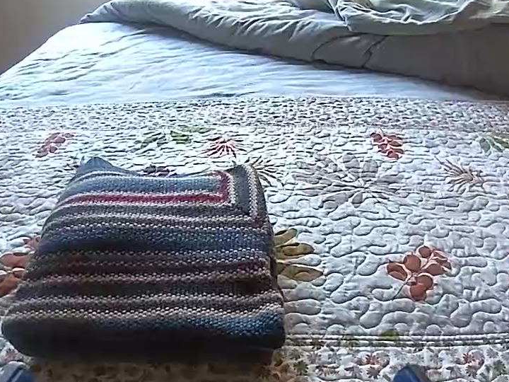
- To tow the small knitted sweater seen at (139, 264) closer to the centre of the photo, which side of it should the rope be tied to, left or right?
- right
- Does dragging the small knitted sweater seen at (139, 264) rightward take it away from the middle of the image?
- no
